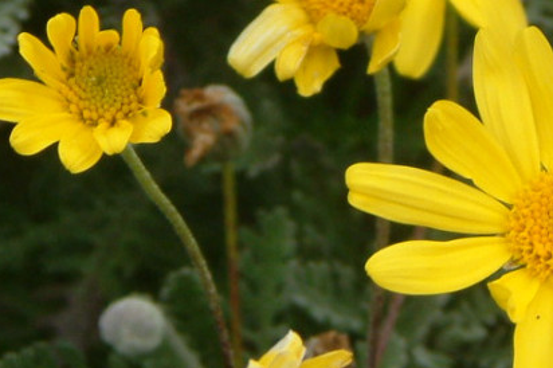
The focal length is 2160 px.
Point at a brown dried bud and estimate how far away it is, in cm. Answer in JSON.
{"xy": [212, 124], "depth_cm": 31.8}
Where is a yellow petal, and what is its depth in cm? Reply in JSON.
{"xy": [423, 199], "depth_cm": 27.3}
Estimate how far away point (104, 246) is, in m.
0.374
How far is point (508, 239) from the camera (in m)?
0.279
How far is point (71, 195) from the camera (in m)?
0.385
